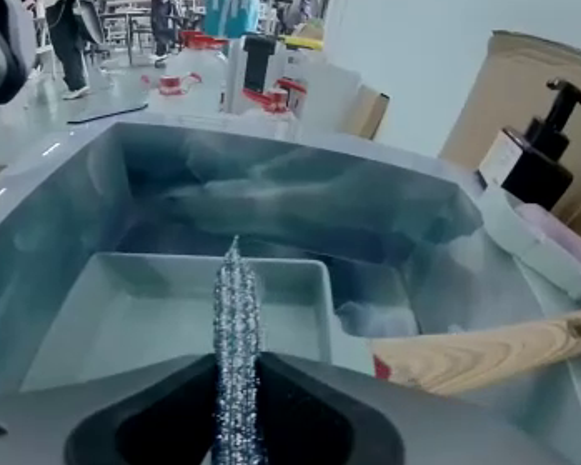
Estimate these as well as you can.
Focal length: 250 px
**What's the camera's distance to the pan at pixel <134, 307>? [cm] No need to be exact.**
18 cm

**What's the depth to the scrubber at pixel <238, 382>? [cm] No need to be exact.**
9 cm

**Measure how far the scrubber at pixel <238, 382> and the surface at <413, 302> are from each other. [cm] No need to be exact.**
25 cm

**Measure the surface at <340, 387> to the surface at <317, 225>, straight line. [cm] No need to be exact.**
21 cm

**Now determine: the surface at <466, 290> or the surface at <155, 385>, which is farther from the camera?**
The surface at <466, 290>

